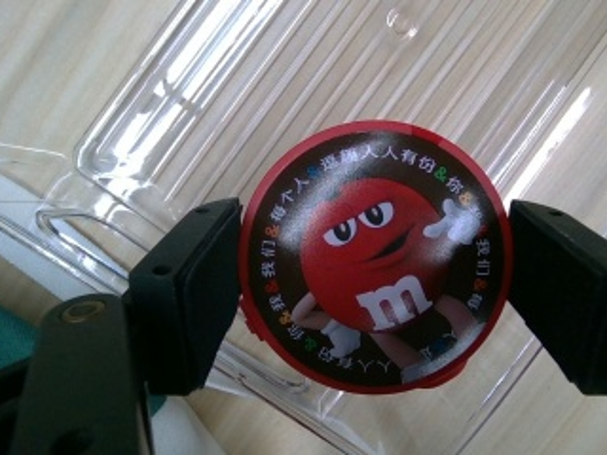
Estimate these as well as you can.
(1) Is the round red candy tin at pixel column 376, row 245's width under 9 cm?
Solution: yes
